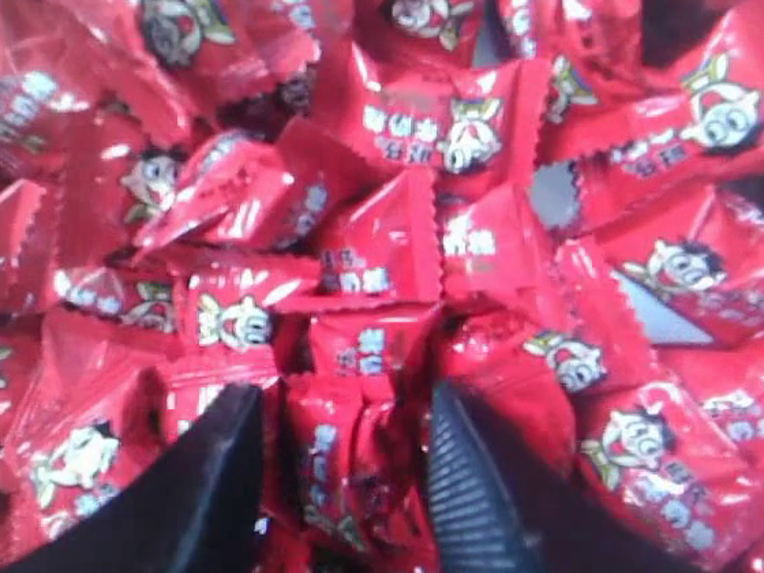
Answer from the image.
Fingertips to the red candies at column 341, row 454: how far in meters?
0.009
